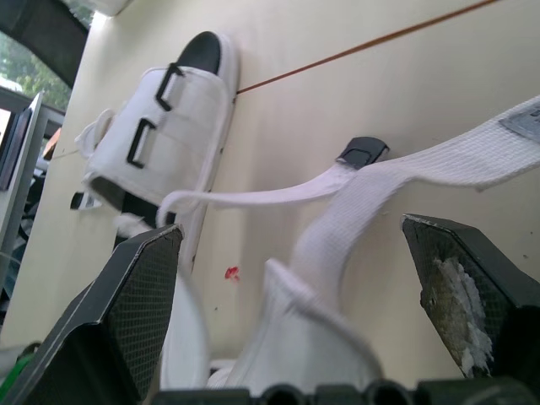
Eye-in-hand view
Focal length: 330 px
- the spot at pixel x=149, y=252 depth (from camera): 3.1 inches
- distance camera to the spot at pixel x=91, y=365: 2.3 inches
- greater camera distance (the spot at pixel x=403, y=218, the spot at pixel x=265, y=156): the spot at pixel x=265, y=156
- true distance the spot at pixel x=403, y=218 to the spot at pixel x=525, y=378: 2.1 inches
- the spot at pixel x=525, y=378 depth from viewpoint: 2.4 inches
